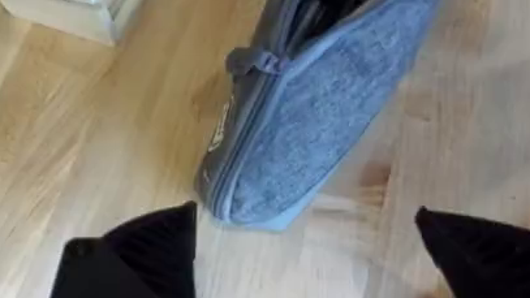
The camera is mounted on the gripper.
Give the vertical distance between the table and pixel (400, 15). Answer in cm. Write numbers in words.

Eight centimetres.

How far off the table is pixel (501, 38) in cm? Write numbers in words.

Zero centimetres.

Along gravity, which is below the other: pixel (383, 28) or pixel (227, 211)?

Pixel (227, 211).

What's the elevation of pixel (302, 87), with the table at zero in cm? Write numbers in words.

Eight centimetres.

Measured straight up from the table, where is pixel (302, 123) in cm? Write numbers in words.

Seven centimetres.

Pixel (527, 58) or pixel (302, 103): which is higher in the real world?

Pixel (302, 103).

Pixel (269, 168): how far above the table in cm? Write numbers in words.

Five centimetres.

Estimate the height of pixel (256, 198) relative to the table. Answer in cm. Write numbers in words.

Four centimetres.

